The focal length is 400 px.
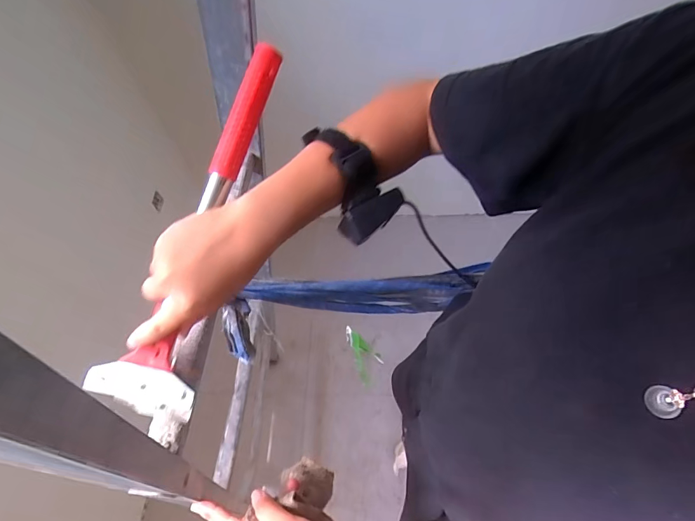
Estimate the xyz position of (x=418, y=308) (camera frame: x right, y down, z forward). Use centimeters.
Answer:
(9.5, 6.4, 53.5)

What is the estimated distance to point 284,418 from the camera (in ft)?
4.981

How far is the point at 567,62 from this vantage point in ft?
0.897

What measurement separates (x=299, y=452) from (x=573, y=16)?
1.501 meters

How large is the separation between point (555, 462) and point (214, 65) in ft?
1.501

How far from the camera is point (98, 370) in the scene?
0.360 m

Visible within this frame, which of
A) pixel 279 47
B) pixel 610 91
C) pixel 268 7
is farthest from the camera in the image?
pixel 279 47

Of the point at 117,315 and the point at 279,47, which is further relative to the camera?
the point at 117,315

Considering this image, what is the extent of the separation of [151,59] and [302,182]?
0.332 meters

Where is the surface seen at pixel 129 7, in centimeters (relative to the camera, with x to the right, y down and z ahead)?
(-24.3, -28.2, 44.8)

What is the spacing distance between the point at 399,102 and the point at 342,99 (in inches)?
11.00

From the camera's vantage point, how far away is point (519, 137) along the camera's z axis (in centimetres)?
32.2

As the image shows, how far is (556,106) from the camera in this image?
0.946 ft

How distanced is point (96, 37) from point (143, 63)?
0.185 ft

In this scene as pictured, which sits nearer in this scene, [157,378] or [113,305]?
[157,378]

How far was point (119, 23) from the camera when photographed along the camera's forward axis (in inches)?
18.68

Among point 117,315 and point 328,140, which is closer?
point 328,140

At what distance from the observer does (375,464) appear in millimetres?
1377

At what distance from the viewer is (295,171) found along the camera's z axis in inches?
14.16

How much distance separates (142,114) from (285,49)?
25.0cm

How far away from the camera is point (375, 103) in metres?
0.391

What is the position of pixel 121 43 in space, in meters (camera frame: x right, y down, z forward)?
(-0.284, -0.272, 0.503)

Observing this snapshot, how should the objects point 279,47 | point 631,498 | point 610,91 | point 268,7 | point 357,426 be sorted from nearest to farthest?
point 631,498 < point 610,91 < point 268,7 < point 279,47 < point 357,426
